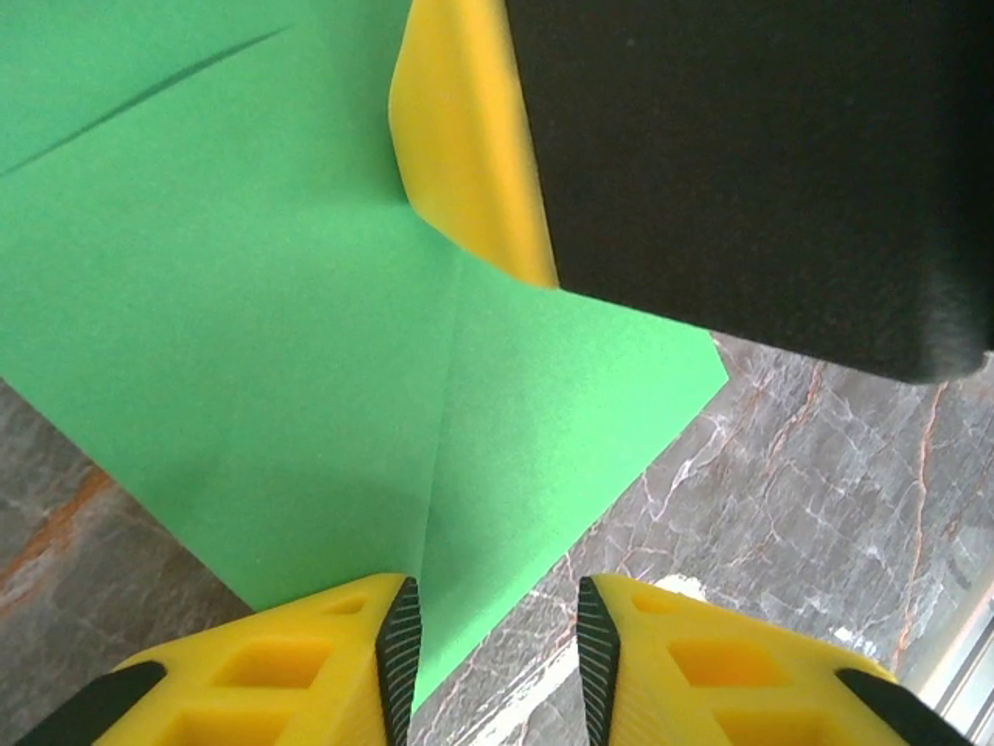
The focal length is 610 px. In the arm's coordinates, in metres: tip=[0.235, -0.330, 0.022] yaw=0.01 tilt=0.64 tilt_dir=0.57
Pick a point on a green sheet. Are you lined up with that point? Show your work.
Green sheet: at (336, 403)
Spot straight below the gripper: (462, 573)
Error right in the image ≈ -0.020 m
Error up in the image ≈ 0.031 m
Image right, in the arm's axes = (cos(yaw), sin(yaw)) = (cos(0.01), sin(0.01)) = (1.000, 0.010)
Image up, in the arm's axes = (-sin(yaw), cos(yaw)) = (-0.010, 1.000)
Move = error right × image right + error up × image up = -0.020 × (1.000, 0.010) + 0.031 × (-0.010, 1.000) = (-0.020, 0.031) m
New position = tip + move = (0.235, -0.330) + (-0.020, 0.031) = (0.215, -0.299) m
Length of the move = √((-0.020)² + 0.031²) = 0.037 m
Lined up (within 0.02 m)? 0.037 ≥ 0.02, so no
